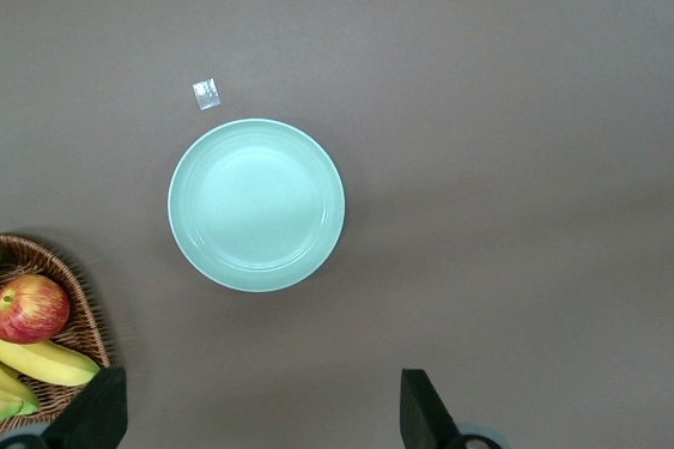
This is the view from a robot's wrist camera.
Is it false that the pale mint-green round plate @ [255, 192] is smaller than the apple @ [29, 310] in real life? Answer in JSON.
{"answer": "yes"}

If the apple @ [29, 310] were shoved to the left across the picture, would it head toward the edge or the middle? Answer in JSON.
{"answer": "the edge"}

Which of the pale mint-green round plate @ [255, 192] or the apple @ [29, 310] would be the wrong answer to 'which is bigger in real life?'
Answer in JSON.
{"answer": "the apple"}

